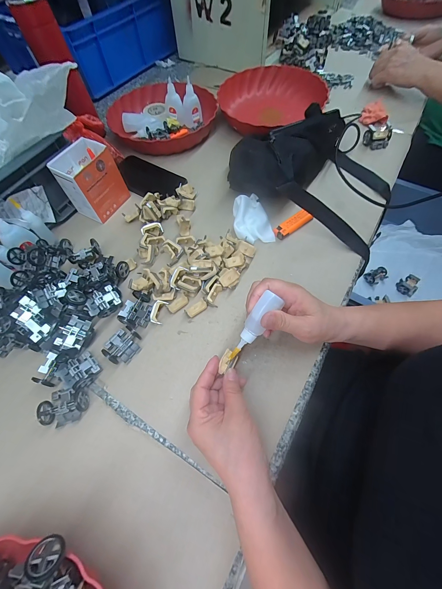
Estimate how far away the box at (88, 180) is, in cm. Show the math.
Opposite edges: (69, 145), (115, 212)
Real size ≈ 14.8 cm
Apparent size = sqrt((115 - 69)^2 + (212 - 145)^2) = 81 px
Focal length ≈ 250 px
Distance = focal length * real size / apparent size = 250 * 14.8 / 81 = 45.7 cm
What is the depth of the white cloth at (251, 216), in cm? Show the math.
Opposite edges: (240, 195), (257, 241)
Real size ≈ 8.4 cm
Apparent size = sqrt((257 - 240)^2 + (241 - 195)^2) = 49 px
Distance = focal length * real size / apparent size = 250 * 8.4 / 49 = 42.9 cm
